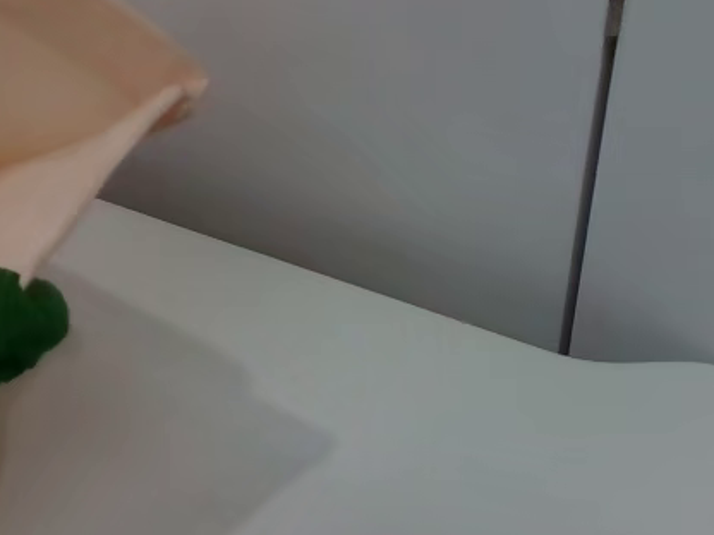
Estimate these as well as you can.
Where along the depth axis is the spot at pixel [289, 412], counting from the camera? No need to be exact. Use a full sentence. The spot at pixel [289, 412] sits 381 millimeters from the camera.
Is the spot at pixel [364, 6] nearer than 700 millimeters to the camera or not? yes
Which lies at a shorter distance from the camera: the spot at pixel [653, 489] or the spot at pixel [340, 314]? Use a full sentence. Comparing how far the spot at pixel [653, 489] and the spot at pixel [340, 314] are from the camera, the nearer is the spot at pixel [653, 489].
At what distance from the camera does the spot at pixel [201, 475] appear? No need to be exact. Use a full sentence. From the viewpoint of this photo, the spot at pixel [201, 475] is 355 millimeters away.
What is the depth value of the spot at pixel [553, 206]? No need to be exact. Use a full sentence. From the viewpoint of this photo, the spot at pixel [553, 206] is 420 millimeters away.
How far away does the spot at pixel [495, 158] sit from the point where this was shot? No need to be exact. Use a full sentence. Along the camera's viewing axis, the spot at pixel [495, 158] is 420 millimeters out.
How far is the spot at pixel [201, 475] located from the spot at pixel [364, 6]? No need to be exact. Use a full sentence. The 3D distance between the spot at pixel [201, 475] and the spot at pixel [364, 6] comes to 194 millimeters.
